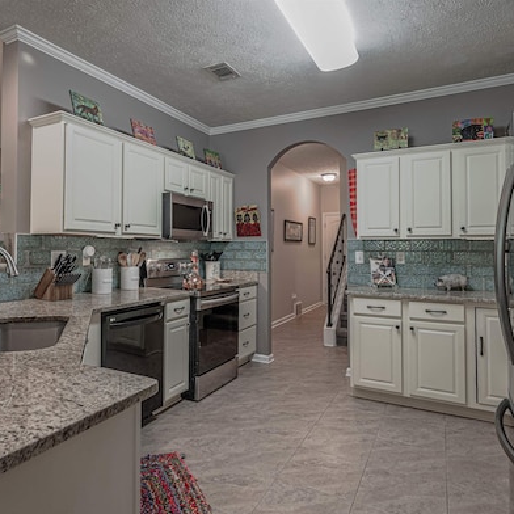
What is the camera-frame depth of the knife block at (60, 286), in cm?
287.5
